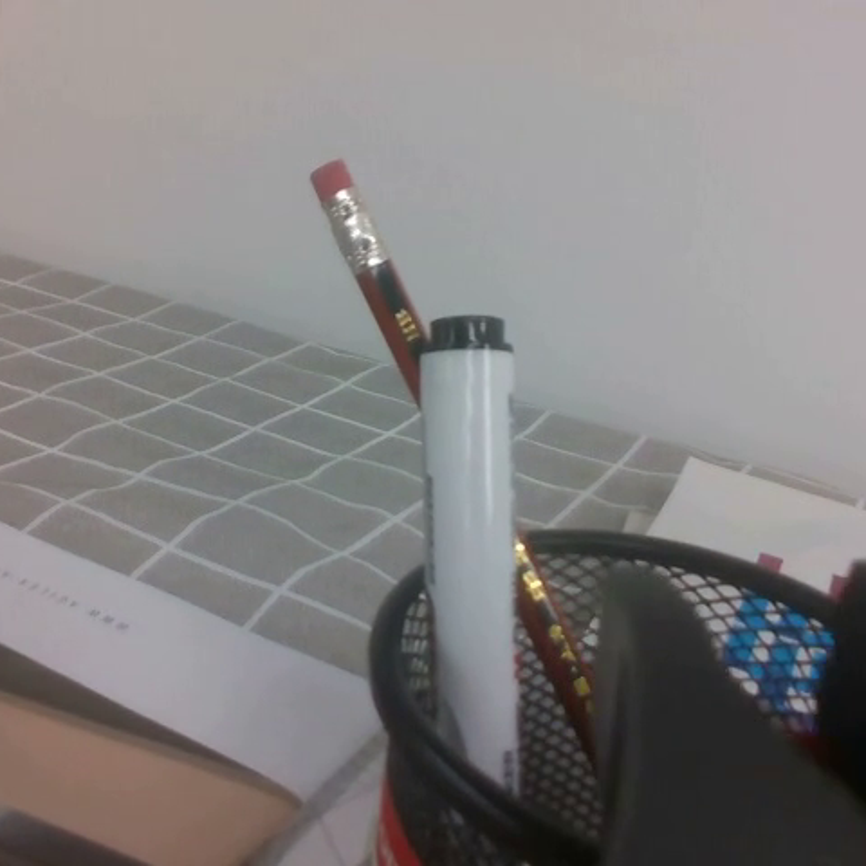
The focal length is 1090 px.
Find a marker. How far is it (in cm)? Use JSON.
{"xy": [468, 542], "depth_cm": 17.0}
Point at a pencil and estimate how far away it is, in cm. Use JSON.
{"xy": [368, 255], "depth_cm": 19.0}
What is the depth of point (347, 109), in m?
0.557
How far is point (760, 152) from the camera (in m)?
0.458
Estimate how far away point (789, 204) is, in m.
0.459
